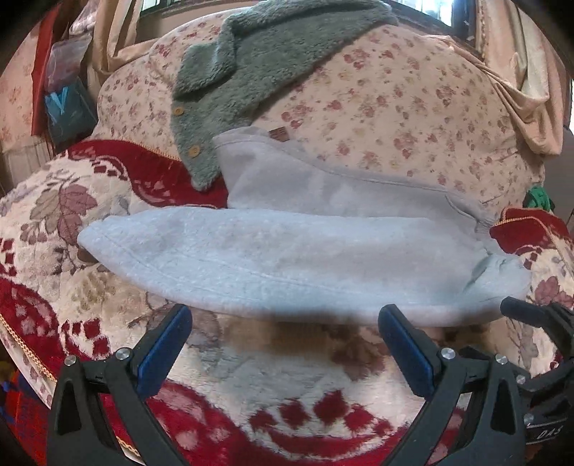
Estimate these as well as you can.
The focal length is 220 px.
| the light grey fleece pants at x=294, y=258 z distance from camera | 26 centimetres |
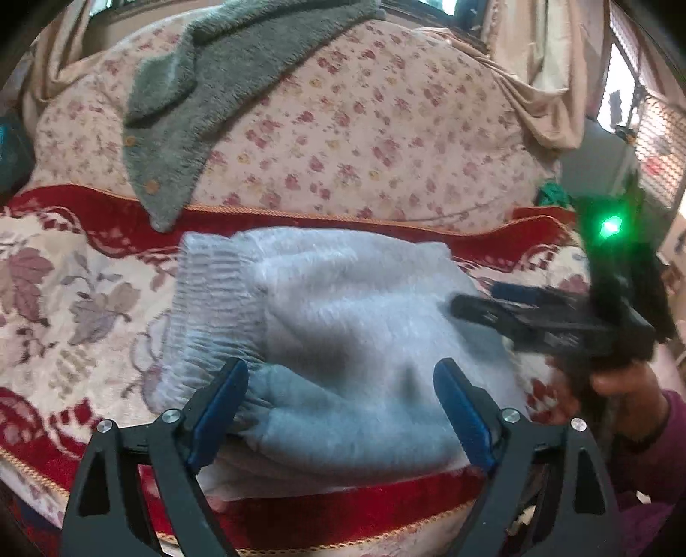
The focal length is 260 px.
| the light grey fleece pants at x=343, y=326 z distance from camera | 15 centimetres |
